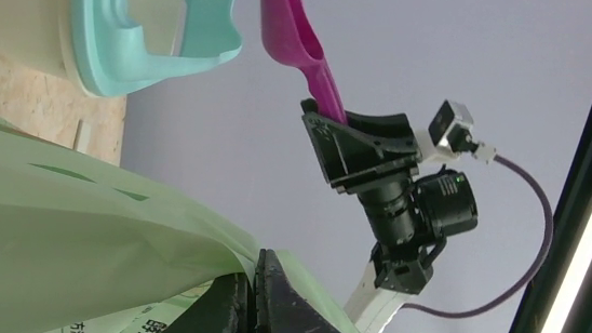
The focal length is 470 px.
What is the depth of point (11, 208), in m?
0.141
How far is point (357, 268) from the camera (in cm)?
104.4
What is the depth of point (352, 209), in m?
1.005
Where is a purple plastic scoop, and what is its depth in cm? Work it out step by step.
Location: (288, 38)
Endpoints: (264, 46), (311, 27)
Span in the image = √((311 - 264)² + (46 - 27)²) = 51 px
Physical span ≈ 4.6 cm
Distance = focal length × physical span / span in the image = 470 × 4.6 / 51 = 42.4 cm
